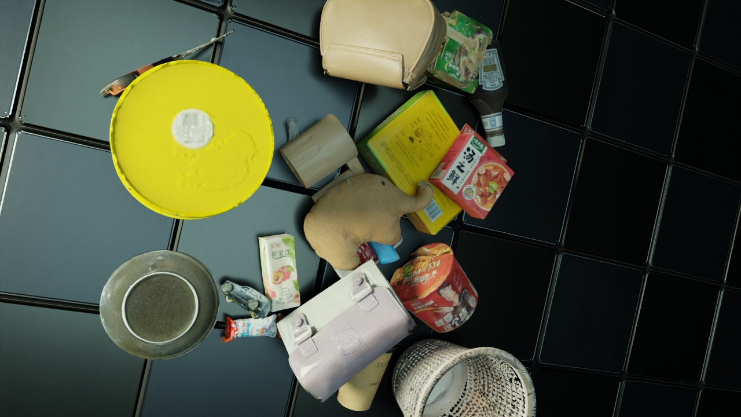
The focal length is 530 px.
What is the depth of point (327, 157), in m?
0.847
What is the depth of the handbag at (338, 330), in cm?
86.2
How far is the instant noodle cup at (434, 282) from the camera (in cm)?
95.1
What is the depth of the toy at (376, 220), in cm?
88.5
